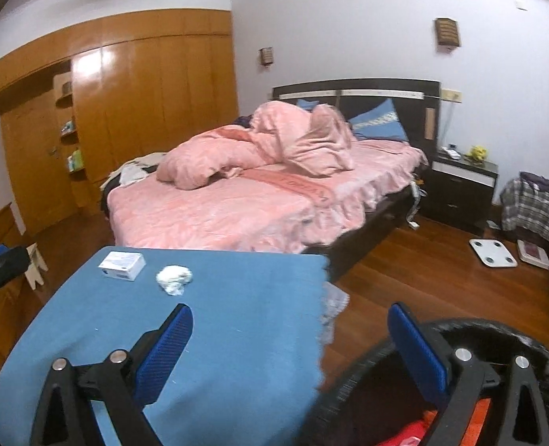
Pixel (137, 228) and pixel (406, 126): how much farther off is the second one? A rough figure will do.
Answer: 0.93 m
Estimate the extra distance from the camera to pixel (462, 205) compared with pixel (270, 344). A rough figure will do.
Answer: 0.99 m
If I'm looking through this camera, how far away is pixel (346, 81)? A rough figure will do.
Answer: 1.96 m
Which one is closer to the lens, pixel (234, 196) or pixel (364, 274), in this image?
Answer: pixel (234, 196)
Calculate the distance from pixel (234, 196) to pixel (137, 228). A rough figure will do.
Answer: 0.38 m
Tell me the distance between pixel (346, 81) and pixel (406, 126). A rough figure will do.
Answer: 0.74 m
